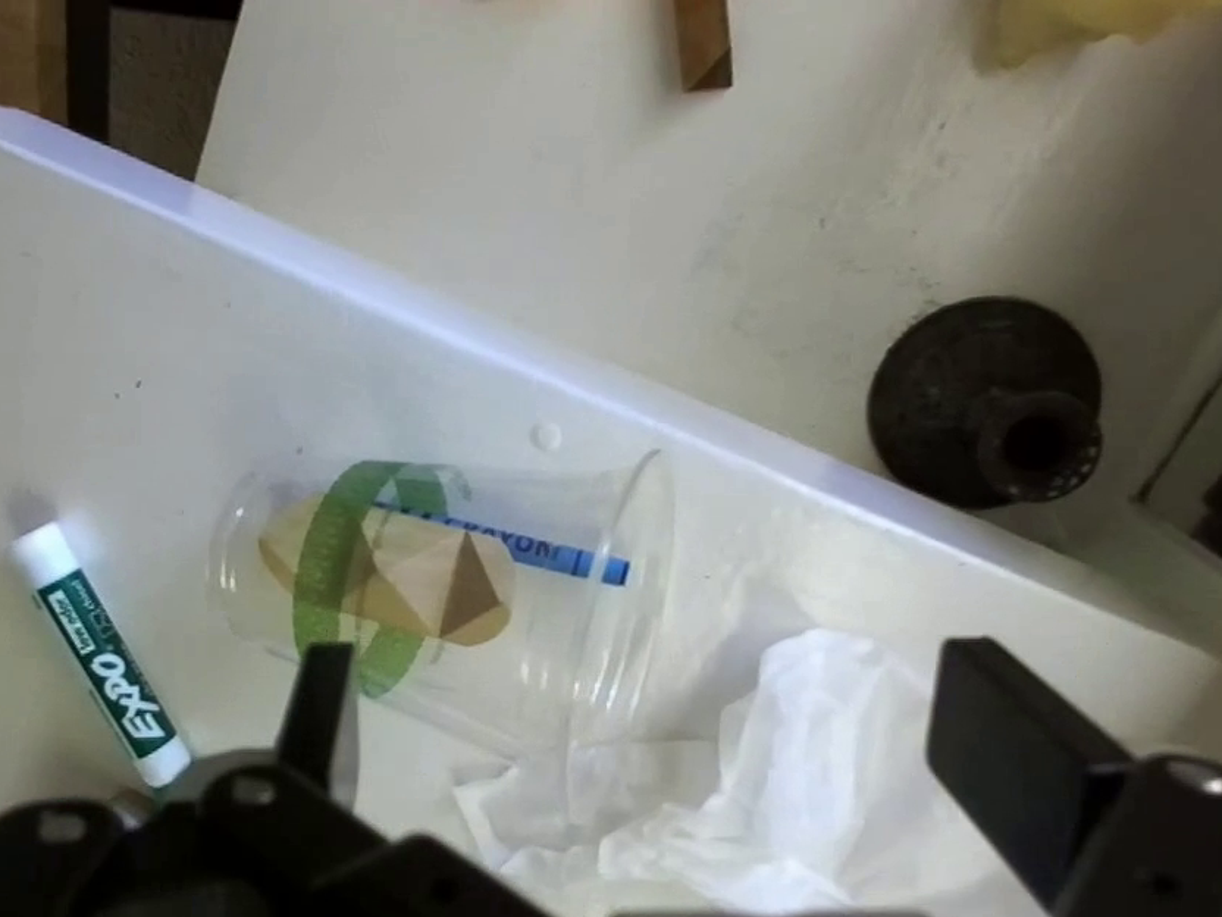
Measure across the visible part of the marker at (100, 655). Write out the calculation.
Physical size: about 9.3 cm
Edge pixels: (29, 533), (173, 780)
Size in the image = sqrt((173 - 29)^2 + (780 - 533)^2) = 286 px
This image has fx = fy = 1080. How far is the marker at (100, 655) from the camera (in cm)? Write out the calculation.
Distance from the camera = focal length * physical size / size in the image = 1080 * 9.3 / 286 = 35.1 cm
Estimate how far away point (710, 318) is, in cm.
49.6
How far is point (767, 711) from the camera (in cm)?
29.5
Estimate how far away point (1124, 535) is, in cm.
44.9
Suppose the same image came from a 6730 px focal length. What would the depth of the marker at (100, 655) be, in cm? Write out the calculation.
Distance from the camera = focal length * physical size / size in the image = 6730 * 9.3 / 286 = 218.8 cm
